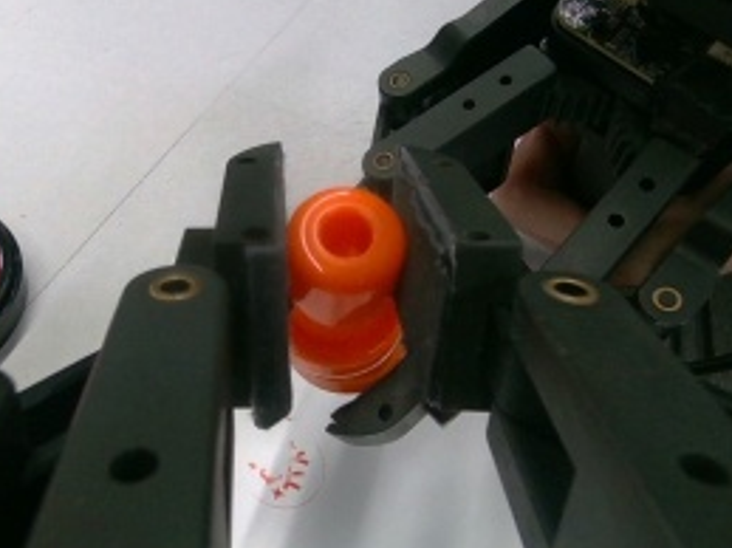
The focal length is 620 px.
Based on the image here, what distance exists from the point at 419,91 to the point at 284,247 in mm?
81

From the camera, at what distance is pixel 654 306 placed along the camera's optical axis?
0.121 meters

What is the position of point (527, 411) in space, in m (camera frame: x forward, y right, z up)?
(0.080, 0.020, -0.017)

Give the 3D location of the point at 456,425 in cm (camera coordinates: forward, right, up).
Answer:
(19.3, 2.7, -4.6)

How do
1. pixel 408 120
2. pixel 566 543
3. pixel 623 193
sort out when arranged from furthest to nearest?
pixel 408 120, pixel 623 193, pixel 566 543

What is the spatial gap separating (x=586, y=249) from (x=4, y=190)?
0.628 feet

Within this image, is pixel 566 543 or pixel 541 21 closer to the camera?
pixel 566 543

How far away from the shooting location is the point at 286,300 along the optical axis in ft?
0.269

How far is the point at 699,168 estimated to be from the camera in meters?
0.132

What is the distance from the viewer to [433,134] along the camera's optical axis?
14.0 cm

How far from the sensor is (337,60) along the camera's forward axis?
0.308 meters

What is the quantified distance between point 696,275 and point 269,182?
0.272ft

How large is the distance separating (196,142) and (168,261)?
0.211ft

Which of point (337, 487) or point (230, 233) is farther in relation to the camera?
point (337, 487)

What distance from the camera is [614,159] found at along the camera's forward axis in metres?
0.147

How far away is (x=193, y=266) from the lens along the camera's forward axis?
2.96 inches

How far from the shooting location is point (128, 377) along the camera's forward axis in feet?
0.191
